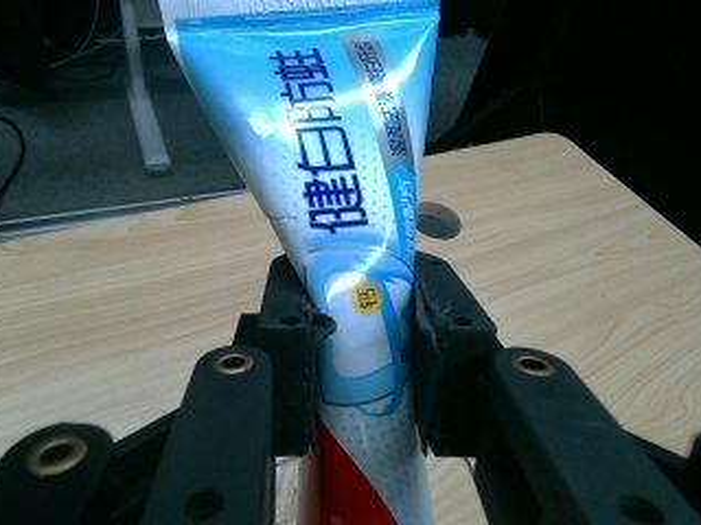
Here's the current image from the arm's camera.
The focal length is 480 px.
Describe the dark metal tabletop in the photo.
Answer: The tabletop isn't dark metal; it has a light wood-grain surface with a round hole in it.
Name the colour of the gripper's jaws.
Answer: The gripper's jaws are black.
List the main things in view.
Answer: In view are a toothpaste tube with Chinese writing, a black two-jawed gripper holding it, a light wood-grain table with a round hole, a grey floor, a pale metal leg and a dark cable.
Which one's nearer, the tube near (338, 187) or the surface at (64, 173)? Answer in a sentence.
Answer: Between the tube near (338, 187) and the surface at (64, 173), the one that comes first in depth is the tube near (338, 187).
